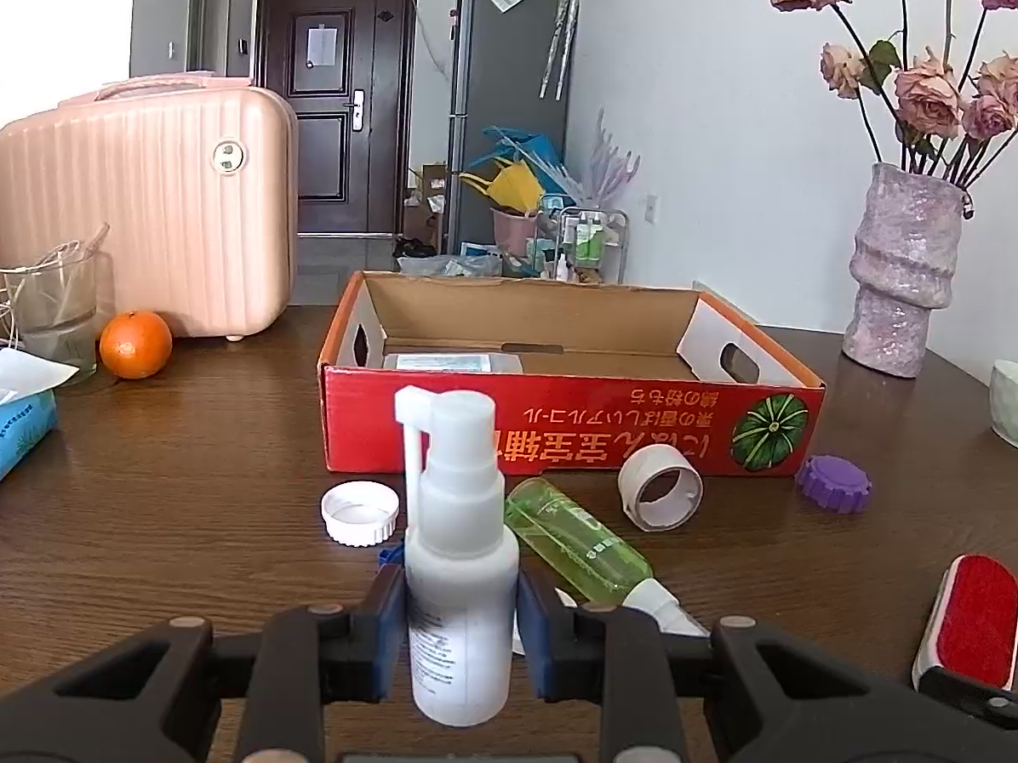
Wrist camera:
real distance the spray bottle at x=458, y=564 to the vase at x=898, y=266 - 69 centimeters.
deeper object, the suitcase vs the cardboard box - The suitcase.
